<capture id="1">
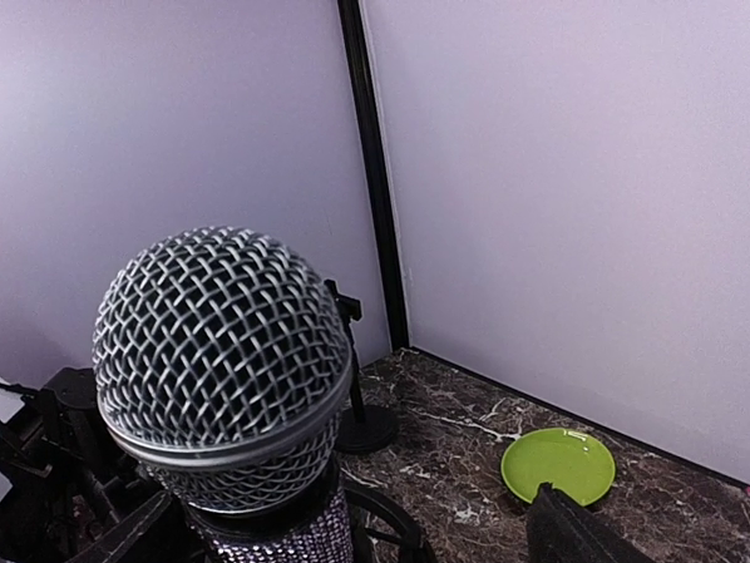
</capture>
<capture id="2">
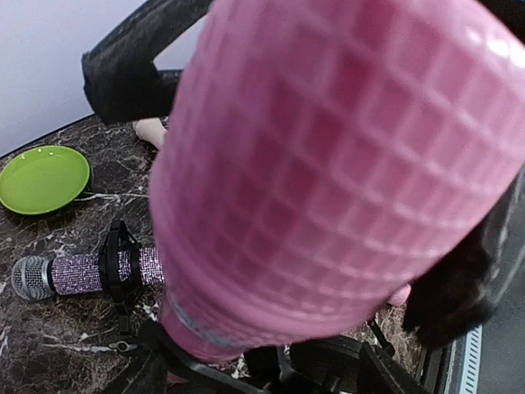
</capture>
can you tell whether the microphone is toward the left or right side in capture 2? Left.
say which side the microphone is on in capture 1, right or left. Left.
